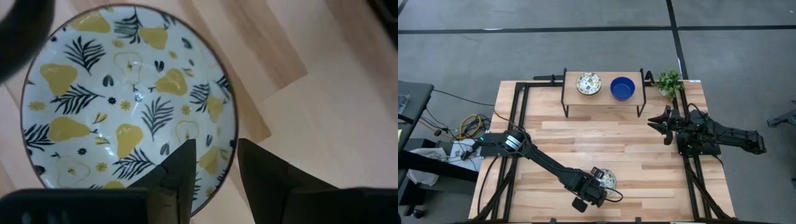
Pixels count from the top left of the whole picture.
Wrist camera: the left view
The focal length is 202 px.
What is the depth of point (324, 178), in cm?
14.9
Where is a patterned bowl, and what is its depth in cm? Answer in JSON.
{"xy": [128, 99], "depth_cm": 15.5}
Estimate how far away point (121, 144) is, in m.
0.153
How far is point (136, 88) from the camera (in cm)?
15.3
